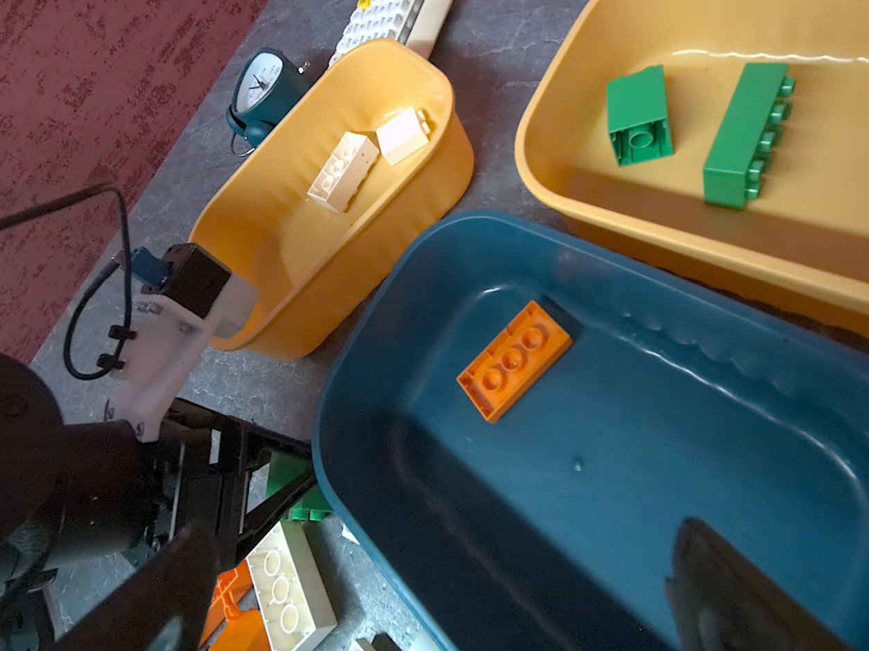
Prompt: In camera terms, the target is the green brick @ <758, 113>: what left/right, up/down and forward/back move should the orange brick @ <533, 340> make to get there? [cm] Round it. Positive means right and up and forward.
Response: [10, 11, -4]

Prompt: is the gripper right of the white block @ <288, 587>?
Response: yes

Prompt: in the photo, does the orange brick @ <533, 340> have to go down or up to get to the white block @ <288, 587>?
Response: down

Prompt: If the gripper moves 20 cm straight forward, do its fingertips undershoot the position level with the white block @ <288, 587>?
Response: no

